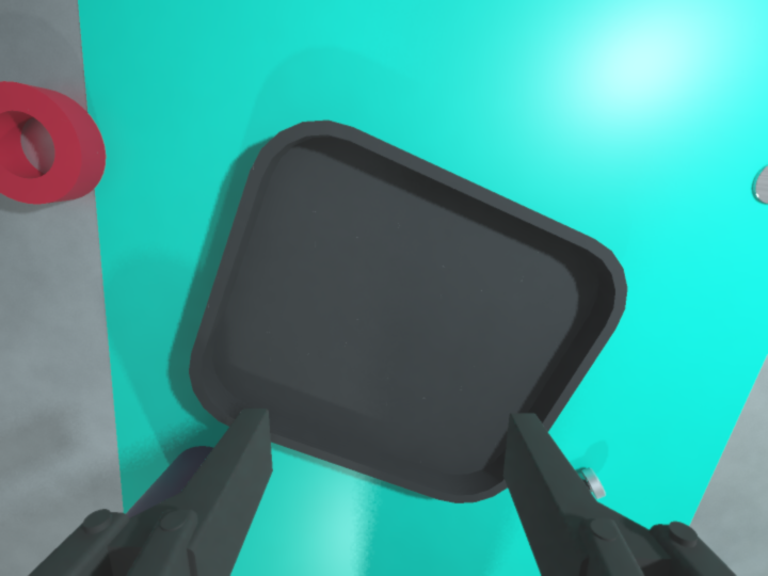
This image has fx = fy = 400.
The horizontal and vertical correction to target the roll of tape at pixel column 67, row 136 is 16.0 cm to the left and 9.9 cm up.
The horizontal and vertical correction to target the spot at pixel column 169, row 79 is 11.5 cm to the left and 12.9 cm up.
The horizontal and vertical correction to target the spot at pixel column 189, row 40 is 10.2 cm to the left and 14.7 cm up.
The horizontal and vertical correction to target the spot at pixel column 660, row 29 is 13.7 cm to the right and 15.2 cm up.
The TCP must translate sideways to align with the tray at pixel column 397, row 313, by 0.5 cm to the right.
The fingertips would come level with the tray after a forward move of 12.7 cm.
